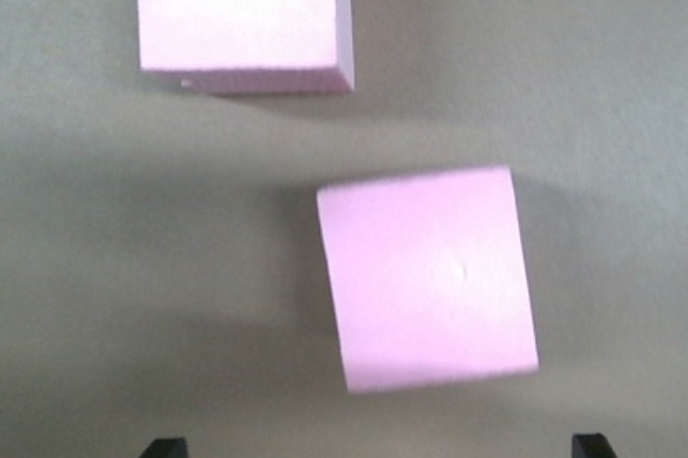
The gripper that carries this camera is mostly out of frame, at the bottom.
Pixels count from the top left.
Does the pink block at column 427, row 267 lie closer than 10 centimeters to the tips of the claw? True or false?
true

